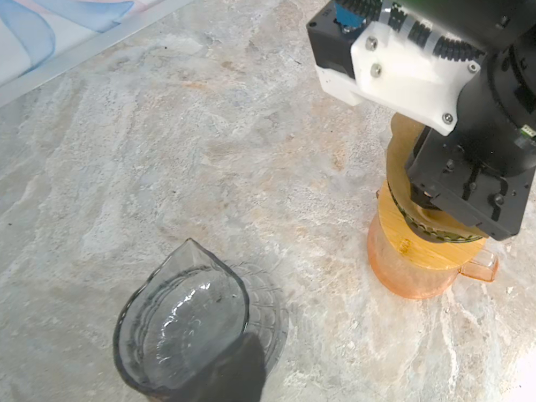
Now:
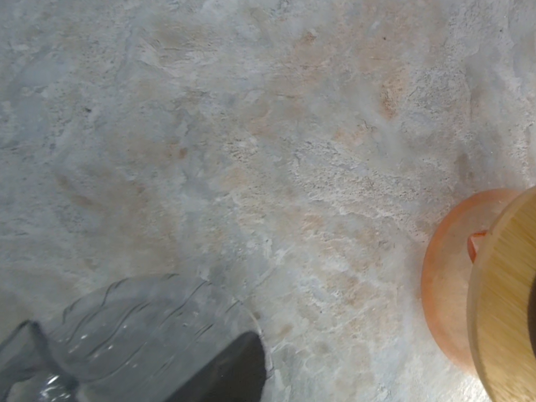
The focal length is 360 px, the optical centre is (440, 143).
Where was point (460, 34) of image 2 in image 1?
[373, 122]
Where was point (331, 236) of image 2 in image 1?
[313, 237]
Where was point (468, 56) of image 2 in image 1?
[379, 132]
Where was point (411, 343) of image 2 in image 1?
[368, 292]
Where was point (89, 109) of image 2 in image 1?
[174, 191]
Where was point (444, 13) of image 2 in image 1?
[363, 114]
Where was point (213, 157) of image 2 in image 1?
[243, 205]
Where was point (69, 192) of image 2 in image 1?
[165, 234]
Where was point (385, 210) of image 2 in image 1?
[343, 219]
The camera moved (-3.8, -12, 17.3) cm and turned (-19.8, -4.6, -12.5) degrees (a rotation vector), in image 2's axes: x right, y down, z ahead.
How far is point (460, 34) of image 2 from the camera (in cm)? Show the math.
Same point in image 1: (373, 122)
Lens distortion: small, but non-square pixels can throw off triangulation
Estimated depth ≈ 25.0 cm
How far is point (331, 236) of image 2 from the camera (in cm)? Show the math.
Same point in image 1: (313, 237)
Lens distortion: small, but non-square pixels can throw off triangulation
Estimated depth ≈ 21.5 cm
